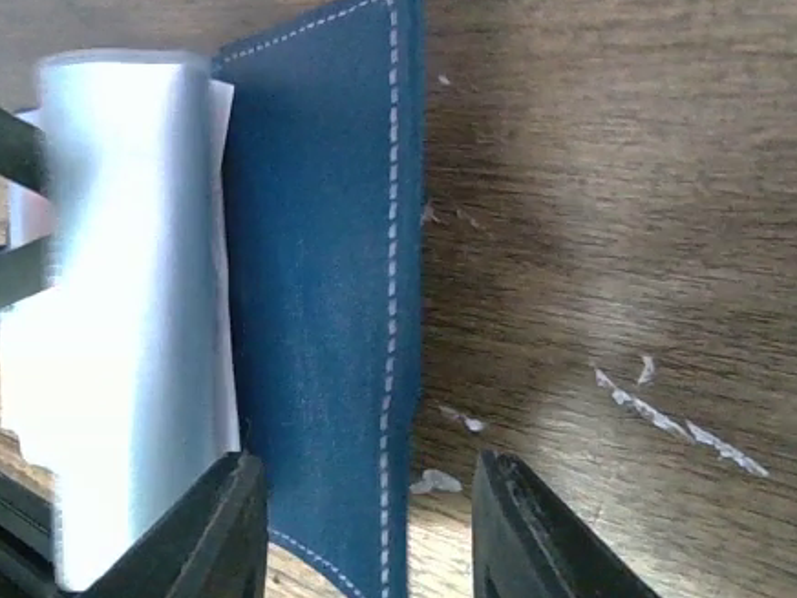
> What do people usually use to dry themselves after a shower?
A towel
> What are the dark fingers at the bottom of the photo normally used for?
Gripping and holding objects
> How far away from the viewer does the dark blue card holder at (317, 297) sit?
0.122 m
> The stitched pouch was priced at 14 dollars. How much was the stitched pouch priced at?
The stitched pouch was priced at 14 dollars.
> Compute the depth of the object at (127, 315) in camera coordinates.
0.124 m
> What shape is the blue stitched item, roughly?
Roughly rectangular
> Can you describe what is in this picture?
A blue item with pale stitching along its edges lies on a worn brown wooden surface, with a blurry white object at the left and dark gripper fingers at the bottom.
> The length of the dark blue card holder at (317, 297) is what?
0.096 m
